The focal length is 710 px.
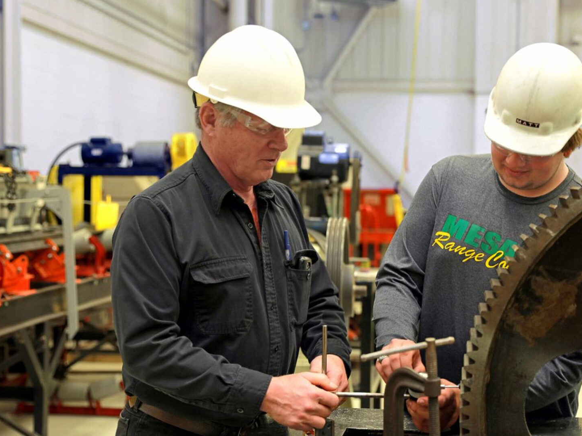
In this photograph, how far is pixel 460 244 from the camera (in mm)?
1420

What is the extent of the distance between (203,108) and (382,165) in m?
8.27

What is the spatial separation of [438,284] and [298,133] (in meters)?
4.85

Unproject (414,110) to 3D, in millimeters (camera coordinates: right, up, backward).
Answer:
(1663, 1442, -9433)

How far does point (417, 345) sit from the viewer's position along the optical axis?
92 centimetres

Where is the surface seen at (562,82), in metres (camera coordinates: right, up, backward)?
(0.46, 0.23, -1.19)

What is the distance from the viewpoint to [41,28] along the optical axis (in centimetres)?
571

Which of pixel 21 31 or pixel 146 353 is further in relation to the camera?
pixel 21 31

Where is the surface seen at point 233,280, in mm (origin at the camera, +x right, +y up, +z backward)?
(-101, -109, -1239)

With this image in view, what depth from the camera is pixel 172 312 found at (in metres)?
1.18

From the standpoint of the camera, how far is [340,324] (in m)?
1.51

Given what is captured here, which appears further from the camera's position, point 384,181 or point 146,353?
point 384,181

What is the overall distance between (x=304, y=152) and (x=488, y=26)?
5.18 m

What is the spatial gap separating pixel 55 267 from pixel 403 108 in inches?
257

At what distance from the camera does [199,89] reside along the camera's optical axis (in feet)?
4.26

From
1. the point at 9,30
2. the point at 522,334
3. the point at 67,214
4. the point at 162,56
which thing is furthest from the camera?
the point at 162,56

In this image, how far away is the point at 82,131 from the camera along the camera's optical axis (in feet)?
21.0

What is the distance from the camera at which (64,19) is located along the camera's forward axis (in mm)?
6022

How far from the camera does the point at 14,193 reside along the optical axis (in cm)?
340

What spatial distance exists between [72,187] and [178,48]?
449 centimetres

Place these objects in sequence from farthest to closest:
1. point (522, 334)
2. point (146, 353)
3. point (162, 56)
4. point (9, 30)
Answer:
point (162, 56), point (9, 30), point (146, 353), point (522, 334)

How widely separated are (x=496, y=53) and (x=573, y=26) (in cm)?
98

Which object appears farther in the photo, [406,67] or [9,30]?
[406,67]
